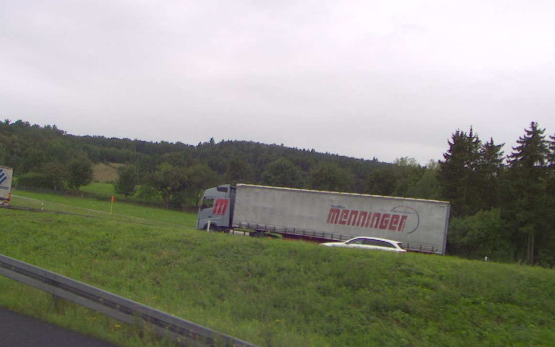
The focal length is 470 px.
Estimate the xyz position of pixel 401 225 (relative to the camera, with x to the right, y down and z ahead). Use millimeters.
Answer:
(7346, 3056, 28819)

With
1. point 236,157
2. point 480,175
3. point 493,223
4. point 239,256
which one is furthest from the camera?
point 236,157

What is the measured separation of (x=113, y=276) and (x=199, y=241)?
308 cm

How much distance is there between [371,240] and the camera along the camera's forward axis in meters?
26.1

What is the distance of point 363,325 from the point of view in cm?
803

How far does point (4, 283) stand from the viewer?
7.48 meters

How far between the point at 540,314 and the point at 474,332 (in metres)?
1.40

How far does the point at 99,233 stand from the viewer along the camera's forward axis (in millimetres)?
13420

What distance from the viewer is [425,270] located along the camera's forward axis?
10515mm

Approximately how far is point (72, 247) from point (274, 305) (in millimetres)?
6286

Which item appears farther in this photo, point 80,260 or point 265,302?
point 80,260

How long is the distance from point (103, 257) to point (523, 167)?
51573 millimetres

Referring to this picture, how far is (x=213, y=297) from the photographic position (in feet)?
29.6

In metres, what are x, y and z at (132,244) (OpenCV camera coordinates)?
(-3.86, 1.80, 12.27)

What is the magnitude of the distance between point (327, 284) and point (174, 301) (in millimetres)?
3100

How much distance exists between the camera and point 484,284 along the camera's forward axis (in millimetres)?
9419

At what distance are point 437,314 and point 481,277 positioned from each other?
2013 millimetres

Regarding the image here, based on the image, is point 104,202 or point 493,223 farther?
point 104,202

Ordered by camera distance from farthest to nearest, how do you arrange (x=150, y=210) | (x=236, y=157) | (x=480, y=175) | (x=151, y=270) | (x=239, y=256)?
(x=236, y=157) → (x=150, y=210) → (x=480, y=175) → (x=239, y=256) → (x=151, y=270)

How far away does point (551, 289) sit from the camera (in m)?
9.34

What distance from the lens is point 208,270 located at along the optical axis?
10463mm

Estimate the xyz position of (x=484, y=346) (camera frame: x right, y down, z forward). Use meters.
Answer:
(3.21, 2.59, 7.43)
